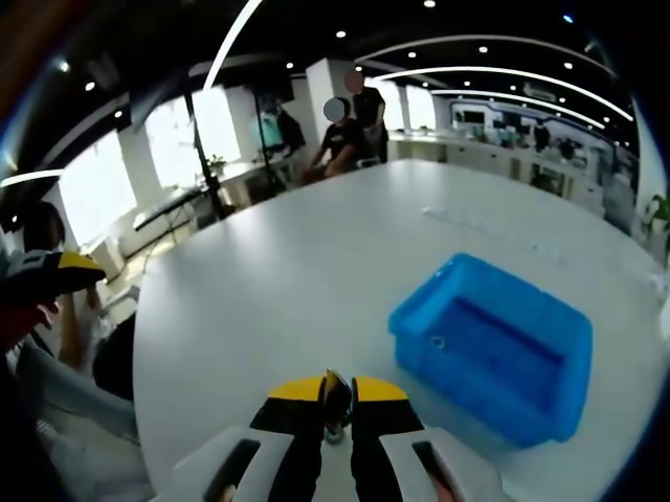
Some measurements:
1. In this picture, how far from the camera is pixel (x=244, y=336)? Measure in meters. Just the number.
0.223
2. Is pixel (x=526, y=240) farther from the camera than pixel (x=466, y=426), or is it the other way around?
pixel (x=526, y=240)
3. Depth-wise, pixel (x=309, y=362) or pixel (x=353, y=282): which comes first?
pixel (x=309, y=362)
